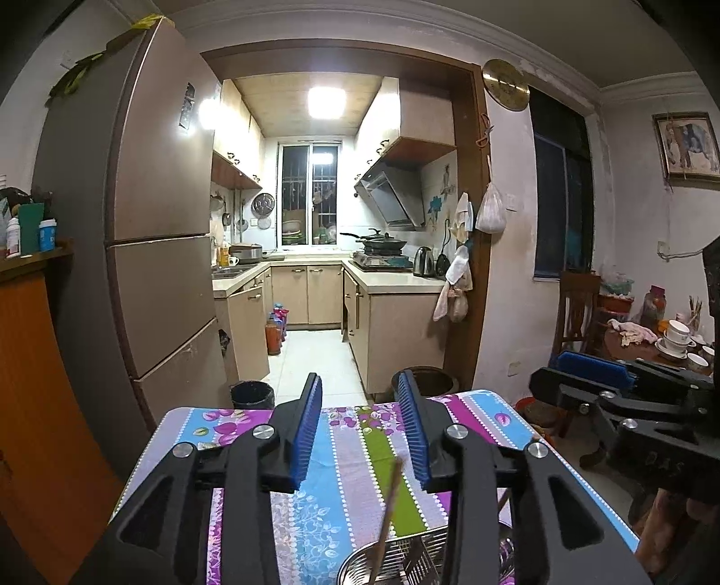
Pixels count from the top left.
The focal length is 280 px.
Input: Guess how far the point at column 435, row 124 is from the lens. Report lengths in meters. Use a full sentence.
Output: The point at column 435, row 124 appears at a camera distance of 1.34 metres.
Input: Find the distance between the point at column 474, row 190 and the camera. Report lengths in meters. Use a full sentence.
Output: In camera coordinates, the point at column 474, row 190 has a depth of 1.28 metres.
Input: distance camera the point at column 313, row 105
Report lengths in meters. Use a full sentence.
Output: From where the picture was taken, the point at column 313, row 105 is about 2.07 metres away.
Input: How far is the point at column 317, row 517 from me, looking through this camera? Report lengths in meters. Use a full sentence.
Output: Looking through the camera, the point at column 317, row 517 is about 0.30 metres away.
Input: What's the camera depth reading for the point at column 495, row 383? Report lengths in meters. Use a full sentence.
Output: The point at column 495, row 383 lies at roughly 1.52 metres from the camera.
